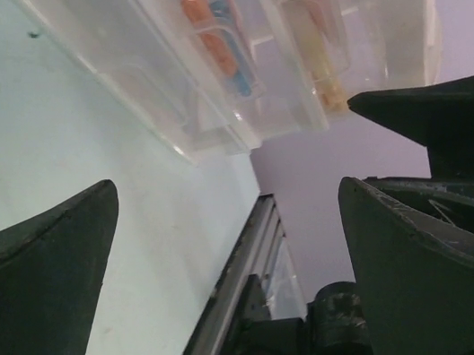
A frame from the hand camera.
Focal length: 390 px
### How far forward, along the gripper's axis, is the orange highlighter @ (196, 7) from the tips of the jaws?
~13.3 centimetres.

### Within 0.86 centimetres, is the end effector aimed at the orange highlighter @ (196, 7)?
No.

